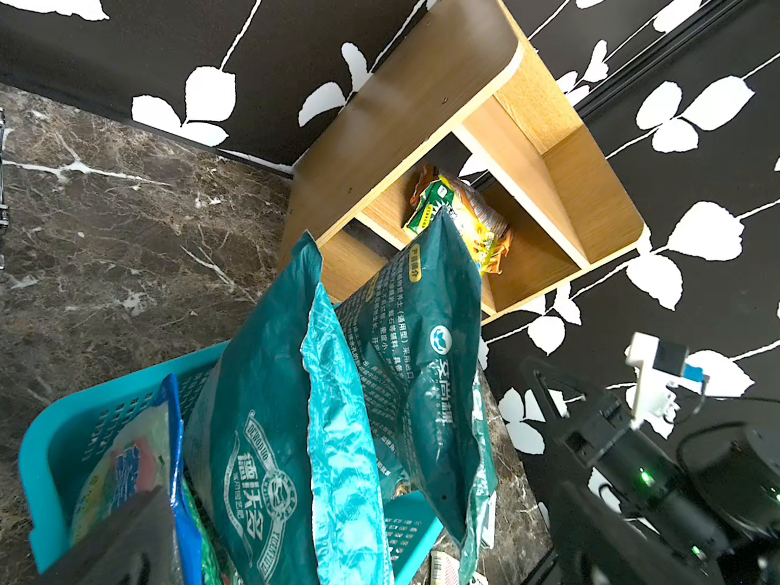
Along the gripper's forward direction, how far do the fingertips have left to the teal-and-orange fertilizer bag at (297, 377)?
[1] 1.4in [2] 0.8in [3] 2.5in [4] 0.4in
3
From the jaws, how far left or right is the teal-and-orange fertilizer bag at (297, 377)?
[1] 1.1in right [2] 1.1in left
2
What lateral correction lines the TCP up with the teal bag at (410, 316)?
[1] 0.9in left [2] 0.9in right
2
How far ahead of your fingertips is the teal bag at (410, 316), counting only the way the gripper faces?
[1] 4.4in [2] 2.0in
1
